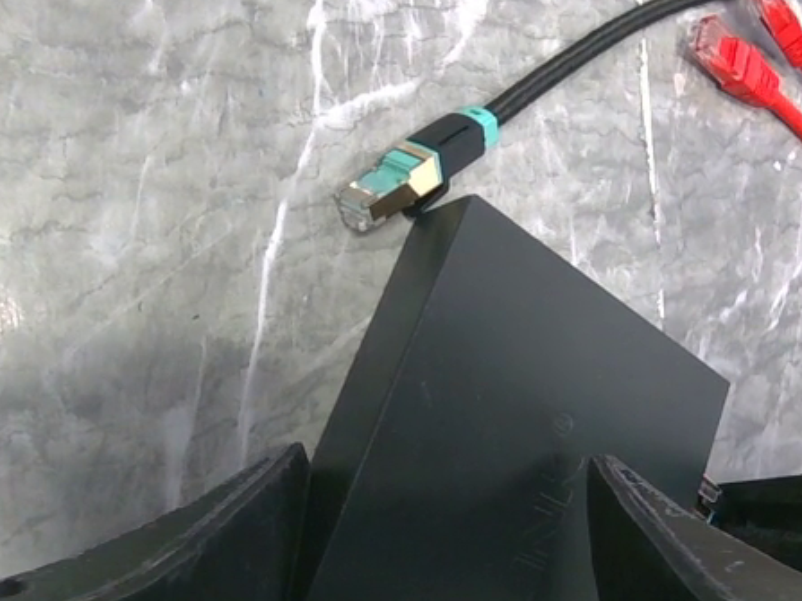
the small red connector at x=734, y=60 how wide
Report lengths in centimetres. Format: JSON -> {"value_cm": 1.7}
